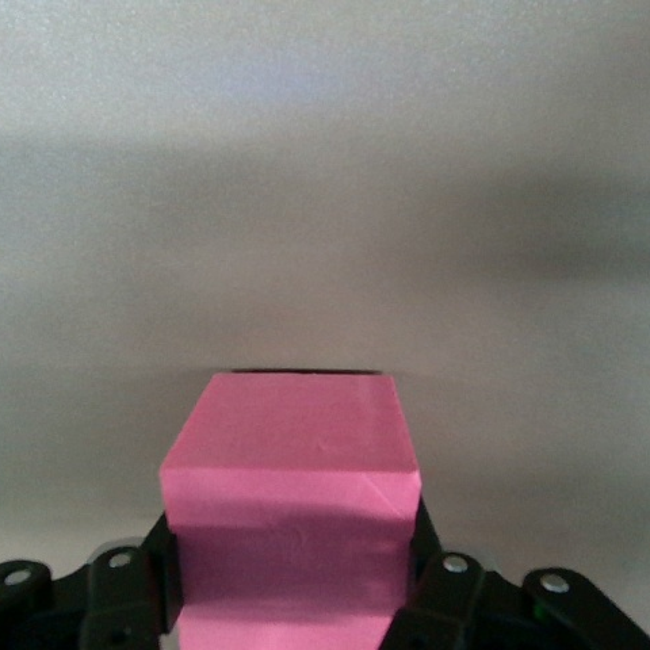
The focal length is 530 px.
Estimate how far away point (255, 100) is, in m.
0.148
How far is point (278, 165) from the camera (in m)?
0.155
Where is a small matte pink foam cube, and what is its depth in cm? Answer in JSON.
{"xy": [291, 473], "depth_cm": 12.1}
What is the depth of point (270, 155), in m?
0.153
